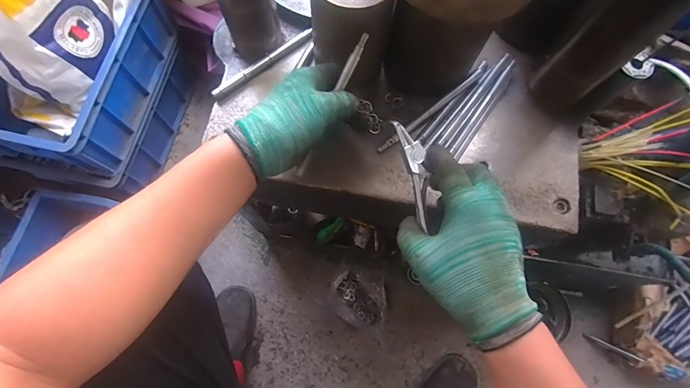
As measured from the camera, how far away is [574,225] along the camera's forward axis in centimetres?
41.6

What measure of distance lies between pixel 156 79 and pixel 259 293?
1.733 ft

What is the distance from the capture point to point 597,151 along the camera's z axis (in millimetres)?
501

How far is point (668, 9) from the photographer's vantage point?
30.6cm

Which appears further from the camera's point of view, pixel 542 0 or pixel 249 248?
pixel 249 248

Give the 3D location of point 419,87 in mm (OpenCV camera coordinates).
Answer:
(95, -136, 450)

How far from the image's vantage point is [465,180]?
30.4cm

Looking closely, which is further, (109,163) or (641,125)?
(109,163)

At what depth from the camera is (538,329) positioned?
0.271 metres

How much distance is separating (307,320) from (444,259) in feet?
1.912

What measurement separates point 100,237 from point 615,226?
0.655 metres

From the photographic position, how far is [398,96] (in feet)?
1.496

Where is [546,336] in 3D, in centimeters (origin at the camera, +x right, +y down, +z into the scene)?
(15.4, 10.9, 27.0)

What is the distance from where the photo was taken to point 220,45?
0.468m

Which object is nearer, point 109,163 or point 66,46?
point 66,46

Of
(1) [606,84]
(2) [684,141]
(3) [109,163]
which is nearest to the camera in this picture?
(1) [606,84]

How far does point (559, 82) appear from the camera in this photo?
0.423 meters

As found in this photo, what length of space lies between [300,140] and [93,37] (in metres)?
0.605

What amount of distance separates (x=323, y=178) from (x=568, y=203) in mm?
297

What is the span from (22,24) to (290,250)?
0.614m

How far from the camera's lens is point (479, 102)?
1.436 feet

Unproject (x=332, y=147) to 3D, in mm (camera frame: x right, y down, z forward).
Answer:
(-15, -58, 439)

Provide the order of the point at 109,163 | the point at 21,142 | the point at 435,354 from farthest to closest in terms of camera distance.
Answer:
the point at 435,354
the point at 109,163
the point at 21,142
